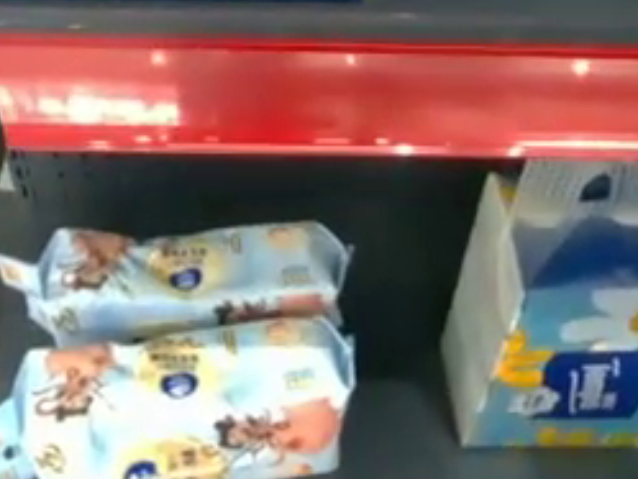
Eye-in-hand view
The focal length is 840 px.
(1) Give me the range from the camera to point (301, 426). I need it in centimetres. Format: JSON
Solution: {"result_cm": 56.2}
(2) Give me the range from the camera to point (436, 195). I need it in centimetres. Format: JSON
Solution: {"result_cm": 79.3}
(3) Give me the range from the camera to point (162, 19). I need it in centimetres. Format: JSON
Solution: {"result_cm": 27.5}
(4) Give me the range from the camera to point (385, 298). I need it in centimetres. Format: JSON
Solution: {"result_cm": 72.6}
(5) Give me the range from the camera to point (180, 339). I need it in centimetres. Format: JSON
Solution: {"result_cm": 57.7}
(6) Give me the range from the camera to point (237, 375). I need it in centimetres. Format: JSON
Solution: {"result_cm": 55.3}
